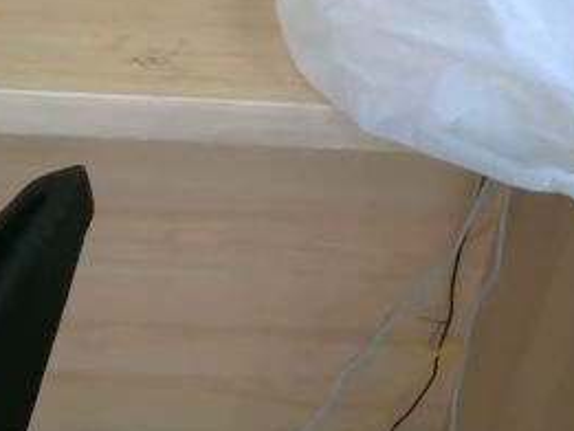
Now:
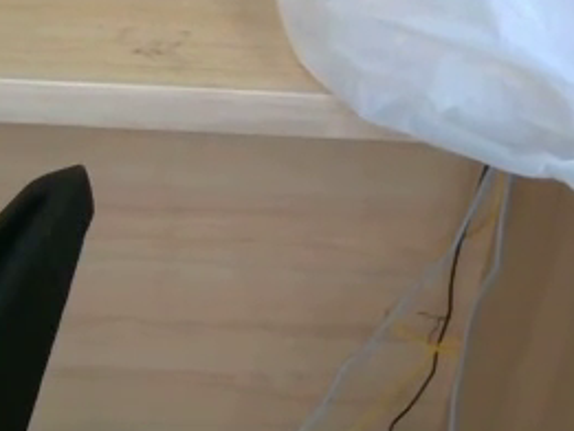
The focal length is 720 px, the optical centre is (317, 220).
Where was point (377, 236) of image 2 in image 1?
[377, 240]
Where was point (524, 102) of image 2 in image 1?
[530, 113]
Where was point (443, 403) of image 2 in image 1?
[444, 407]
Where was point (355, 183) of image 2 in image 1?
[355, 187]
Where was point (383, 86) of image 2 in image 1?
[385, 97]
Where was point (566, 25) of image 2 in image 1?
[573, 35]
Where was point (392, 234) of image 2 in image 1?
[393, 238]
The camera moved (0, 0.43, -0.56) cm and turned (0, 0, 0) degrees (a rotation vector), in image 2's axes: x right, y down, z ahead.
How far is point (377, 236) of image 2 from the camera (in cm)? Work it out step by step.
In image 1: (377, 240)
Lens distortion: small
Without the rotation = (377, 240) rotated by (0, 0, 0) degrees = (377, 240)
Shift in y = 240 − 236 = 4 px, too small to triangulate
Estimated depth ≈ 88.5 cm
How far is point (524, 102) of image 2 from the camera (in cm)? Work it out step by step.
In image 1: (530, 113)
Lens distortion: small
Without the rotation = (530, 113) rotated by (0, 0, 0) degrees = (530, 113)
Shift in y = 113 − 102 = 11 px
Pixels from centre = 113 − 220 = -107 px
Depth = (focal length × move down − pixels from centre × move ahead) ÷ shift = (720 × 0.43 − (-107) × (-0.56)) ÷ 11 = (309.6 − 59.92) ÷ 11 = 249.68 ÷ 11 = 22.7 cm
